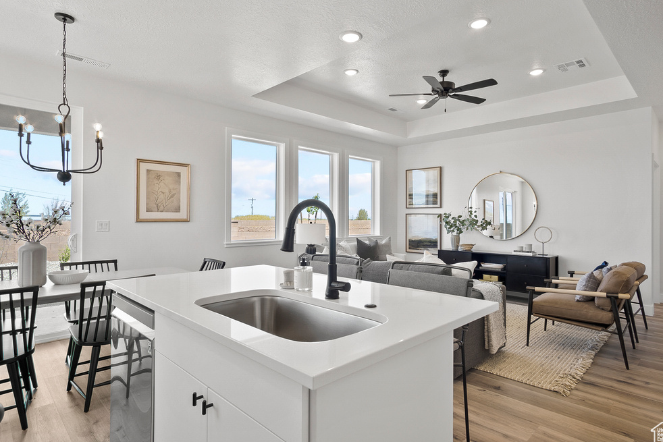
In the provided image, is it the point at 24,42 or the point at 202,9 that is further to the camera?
the point at 24,42

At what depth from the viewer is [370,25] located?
2.74 m

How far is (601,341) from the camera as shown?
11.8 ft

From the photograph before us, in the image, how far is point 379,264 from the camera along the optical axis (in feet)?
10.9

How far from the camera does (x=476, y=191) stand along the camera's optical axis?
6243 mm

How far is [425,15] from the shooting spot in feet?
8.63

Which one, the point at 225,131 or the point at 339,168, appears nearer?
the point at 225,131

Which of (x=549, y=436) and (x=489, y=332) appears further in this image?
(x=489, y=332)

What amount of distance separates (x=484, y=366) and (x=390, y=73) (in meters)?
3.22

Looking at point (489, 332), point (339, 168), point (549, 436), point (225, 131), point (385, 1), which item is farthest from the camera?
point (339, 168)

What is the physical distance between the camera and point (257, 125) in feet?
16.8

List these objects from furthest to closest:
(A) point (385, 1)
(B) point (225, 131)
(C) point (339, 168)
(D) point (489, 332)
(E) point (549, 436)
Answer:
1. (C) point (339, 168)
2. (B) point (225, 131)
3. (D) point (489, 332)
4. (A) point (385, 1)
5. (E) point (549, 436)

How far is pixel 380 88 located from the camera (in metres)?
4.82

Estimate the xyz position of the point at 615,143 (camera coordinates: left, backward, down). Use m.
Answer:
(-3.75, -4.92, -1.03)

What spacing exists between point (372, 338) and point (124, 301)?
126cm

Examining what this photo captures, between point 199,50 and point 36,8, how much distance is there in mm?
1079

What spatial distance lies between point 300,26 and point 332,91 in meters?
2.26

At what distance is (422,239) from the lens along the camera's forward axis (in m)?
6.93

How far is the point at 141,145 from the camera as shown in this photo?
4072 mm

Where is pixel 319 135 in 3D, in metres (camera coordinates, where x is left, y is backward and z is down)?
(0.20, -5.89, -1.35)

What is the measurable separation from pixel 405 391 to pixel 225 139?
14.2ft

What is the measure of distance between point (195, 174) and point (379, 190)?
3.54m

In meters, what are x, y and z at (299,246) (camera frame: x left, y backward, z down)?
(0.47, -5.49, 0.37)
